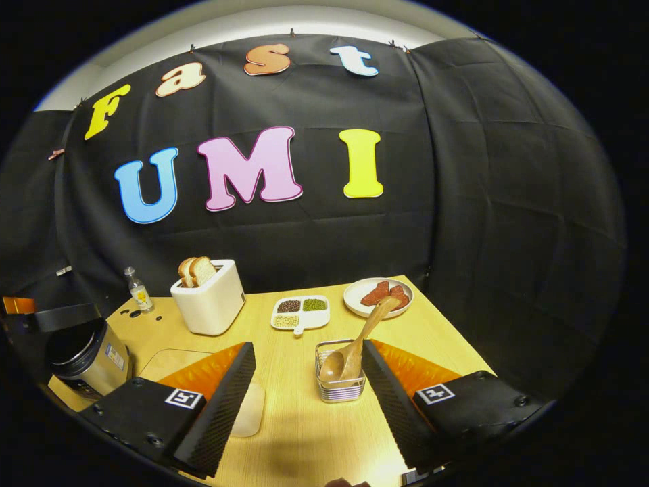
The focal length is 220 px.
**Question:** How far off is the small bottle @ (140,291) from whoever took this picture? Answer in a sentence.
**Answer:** The camera is 55 cm from the small bottle @ (140,291).

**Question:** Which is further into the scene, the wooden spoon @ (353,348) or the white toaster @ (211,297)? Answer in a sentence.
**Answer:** The white toaster, it's more distant.

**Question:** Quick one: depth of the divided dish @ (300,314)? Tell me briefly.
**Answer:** Approximately 57 cm.

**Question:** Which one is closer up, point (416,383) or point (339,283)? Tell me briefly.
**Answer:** Point (416,383), I think.

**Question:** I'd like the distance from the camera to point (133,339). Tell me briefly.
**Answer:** Estimated at 41 cm.

